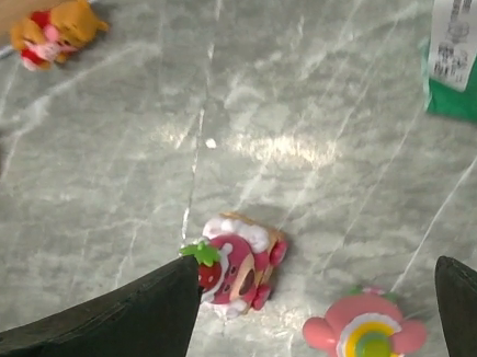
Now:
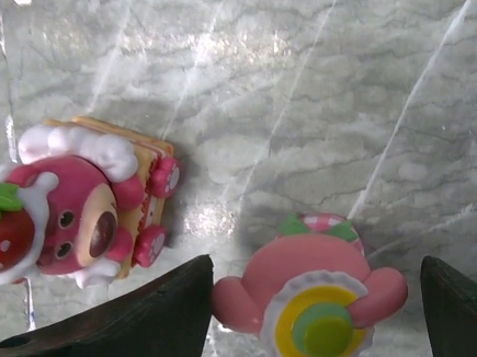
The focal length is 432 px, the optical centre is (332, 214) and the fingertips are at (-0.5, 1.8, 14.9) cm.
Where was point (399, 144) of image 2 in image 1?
[427, 246]
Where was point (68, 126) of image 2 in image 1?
[232, 218]
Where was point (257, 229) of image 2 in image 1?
[329, 293]
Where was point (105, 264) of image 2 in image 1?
[239, 302]
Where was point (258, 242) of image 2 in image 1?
[329, 302]
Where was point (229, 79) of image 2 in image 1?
[324, 198]
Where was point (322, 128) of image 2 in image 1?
[378, 232]
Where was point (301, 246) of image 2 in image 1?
[363, 300]
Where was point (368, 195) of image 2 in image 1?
[405, 277]
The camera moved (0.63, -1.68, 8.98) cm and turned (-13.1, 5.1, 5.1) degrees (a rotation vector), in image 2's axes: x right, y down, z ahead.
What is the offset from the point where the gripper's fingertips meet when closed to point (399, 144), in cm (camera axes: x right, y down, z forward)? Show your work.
In image 1: (427, 246)
Lens distortion: small
With the camera's turn undone = (427, 246) rotated by (13.1, -5.1, -5.1) degrees = (386, 140)
Disparity in x = 386 − 399 = -13 px
Pixels from centre = 386 − 332 = 54 px
Depth = (focal length × move right − pixels from centre × move ahead) ÷ disparity = (432 × 0.63 − 54 × 8.98) ÷ (-13) = (272.16 − 484.92) ÷ (-13) = -212.76 ÷ (-13) = 16.4 cm
Right of the camera = (x − centre x) × depth ÷ focal length = (399 − 332) × 16.4 ÷ 432 = 2.5 cm
Down from the camera = (y − centre y) × depth ÷ focal length = (144 − 214) × 16.4 ÷ 432 = -2.7 cm
Offset = (right, down, depth) − fingertips = (2.5, -2.7, 16.4) − (-0.5, 1.8, 14.9) = (3.0, -4.5, 1.5) cm
Between the fingers? no
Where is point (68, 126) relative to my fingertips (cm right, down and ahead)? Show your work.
In image 1: (232, 218)
Lens distortion: small
With the camera's turn undone = (232, 218) rotated by (13.1, -5.1, -5.1) degrees = (184, 128)
Disparity in x = 184 − 68 = 116 px
Pixels from centre = 184 − 332 = -148 px
Depth = (focal length × move right − pixels from centre × move ahead) ÷ disparity = (432 × 0.63 − (-148) × 8.98) ÷ 116 = (272.16 − (-1329.04)) ÷ 116 = 1601.2 ÷ 116 = 13.8 cm
Right of the camera = (x − centre x) × depth ÷ focal length = (68 − 332) × 13.8 ÷ 432 = -8.4 cm
Down from the camera = (y − centre y) × depth ÷ focal length = (126 − 214) × 13.8 ÷ 432 = -2.8 cm
Offset = (right, down, depth) − fingertips = (-8.4, -2.8, 13.8) − (-0.5, 1.8, 14.9) = (-7.9, -4.6, -1.1) cm
Between the fingers? no
